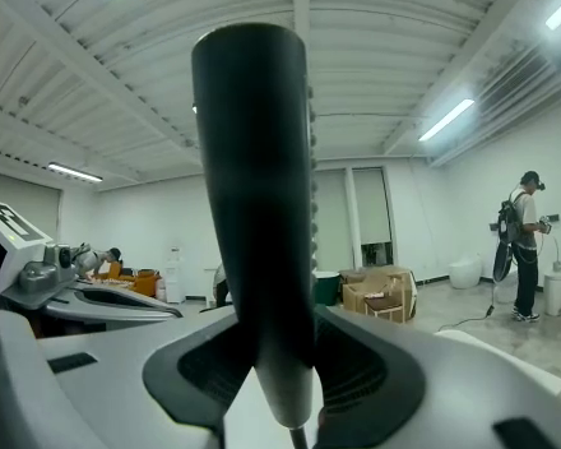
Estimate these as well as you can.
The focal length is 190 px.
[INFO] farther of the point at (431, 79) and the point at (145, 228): point at (145, 228)
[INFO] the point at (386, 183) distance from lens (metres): 3.7
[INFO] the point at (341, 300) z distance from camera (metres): 3.2
